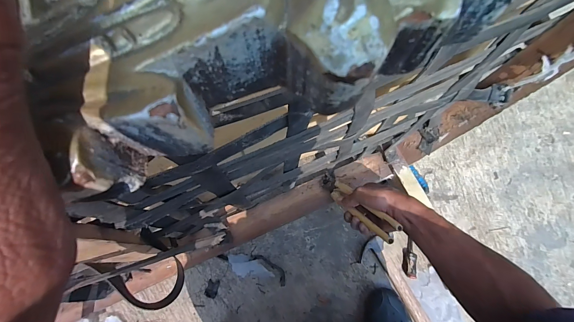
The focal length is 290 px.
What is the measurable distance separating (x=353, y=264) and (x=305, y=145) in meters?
0.39

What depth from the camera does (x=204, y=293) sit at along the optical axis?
0.64 meters

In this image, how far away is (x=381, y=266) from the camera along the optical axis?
2.127ft

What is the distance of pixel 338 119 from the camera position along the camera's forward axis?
0.36 metres

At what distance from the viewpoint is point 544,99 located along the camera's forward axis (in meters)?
0.76

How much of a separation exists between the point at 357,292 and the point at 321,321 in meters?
0.10

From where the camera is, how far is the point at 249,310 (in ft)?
2.07

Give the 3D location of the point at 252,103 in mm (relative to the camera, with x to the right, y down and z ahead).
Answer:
(-29, -48, 241)

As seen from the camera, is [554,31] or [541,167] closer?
[554,31]

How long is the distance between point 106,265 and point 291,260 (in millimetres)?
377

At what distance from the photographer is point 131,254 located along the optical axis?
1.440 feet

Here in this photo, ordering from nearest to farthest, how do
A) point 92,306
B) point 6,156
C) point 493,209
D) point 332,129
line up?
point 6,156
point 332,129
point 92,306
point 493,209

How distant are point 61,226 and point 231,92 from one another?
0.05 m

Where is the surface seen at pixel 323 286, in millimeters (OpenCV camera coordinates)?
(82, 282, 643)

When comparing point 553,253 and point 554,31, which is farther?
point 553,253

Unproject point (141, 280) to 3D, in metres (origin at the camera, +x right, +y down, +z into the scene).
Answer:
(-0.302, 0.249, 0.599)

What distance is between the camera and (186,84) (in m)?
0.07

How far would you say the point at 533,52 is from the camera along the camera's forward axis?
0.43 m

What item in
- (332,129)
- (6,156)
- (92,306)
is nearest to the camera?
(6,156)

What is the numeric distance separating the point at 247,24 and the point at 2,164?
0.150ft

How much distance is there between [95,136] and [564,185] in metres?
0.95

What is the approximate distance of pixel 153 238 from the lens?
1.424 ft

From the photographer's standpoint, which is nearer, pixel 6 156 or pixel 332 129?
pixel 6 156
